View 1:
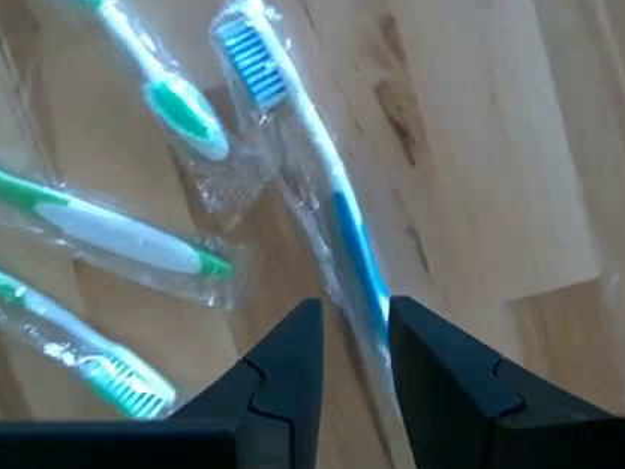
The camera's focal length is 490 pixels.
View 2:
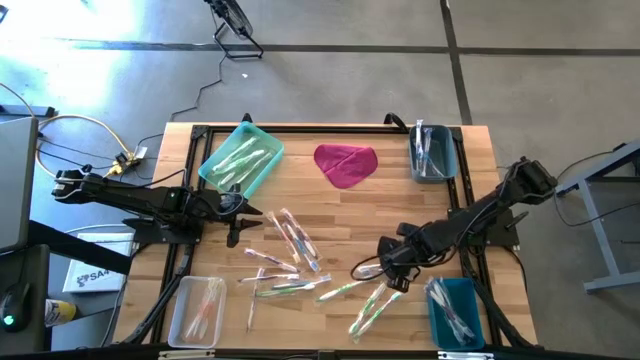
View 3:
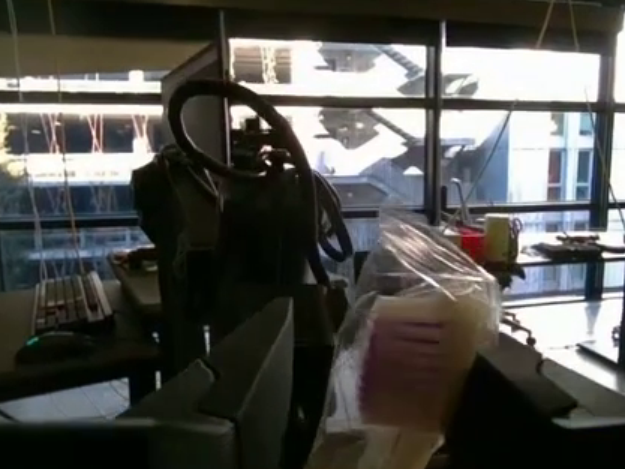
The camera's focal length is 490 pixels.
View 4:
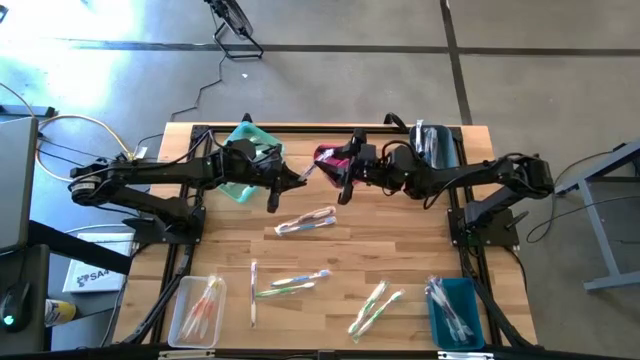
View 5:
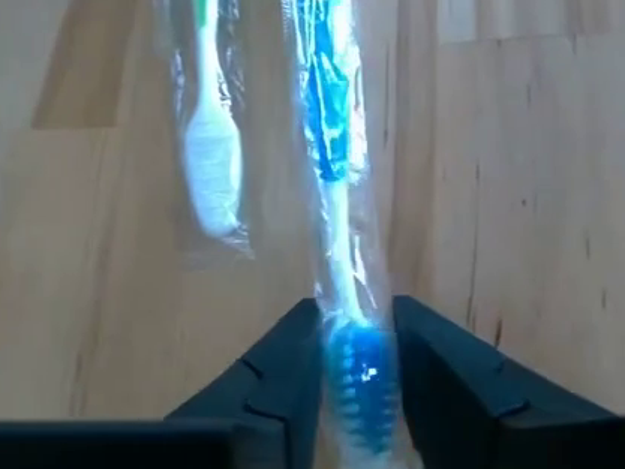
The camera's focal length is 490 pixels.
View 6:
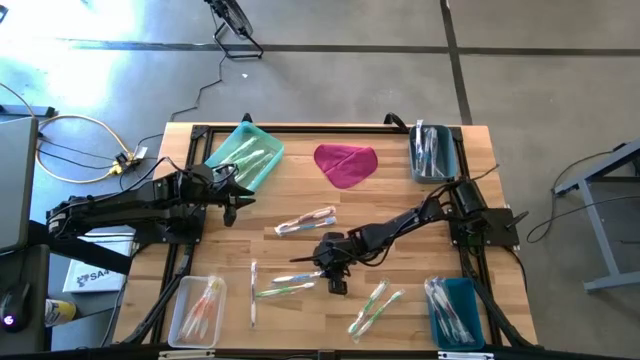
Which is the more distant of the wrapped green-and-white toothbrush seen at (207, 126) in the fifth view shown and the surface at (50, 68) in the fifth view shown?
The surface at (50, 68) in the fifth view shown.

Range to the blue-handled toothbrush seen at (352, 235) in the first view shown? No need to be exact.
About 16 cm.

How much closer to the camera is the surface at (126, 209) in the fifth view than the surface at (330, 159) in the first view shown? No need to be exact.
2 cm.

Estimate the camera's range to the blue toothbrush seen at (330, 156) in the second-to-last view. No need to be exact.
About 11 cm.

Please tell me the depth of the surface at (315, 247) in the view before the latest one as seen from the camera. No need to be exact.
About 12 cm.

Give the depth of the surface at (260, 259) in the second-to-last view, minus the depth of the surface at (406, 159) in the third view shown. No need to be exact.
-347 cm.

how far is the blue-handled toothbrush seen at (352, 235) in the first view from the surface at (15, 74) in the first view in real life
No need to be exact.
About 13 cm.

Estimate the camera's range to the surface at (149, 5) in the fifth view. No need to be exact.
About 15 cm.

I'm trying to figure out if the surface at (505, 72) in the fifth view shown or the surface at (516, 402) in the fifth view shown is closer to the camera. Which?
The surface at (516, 402) in the fifth view shown.

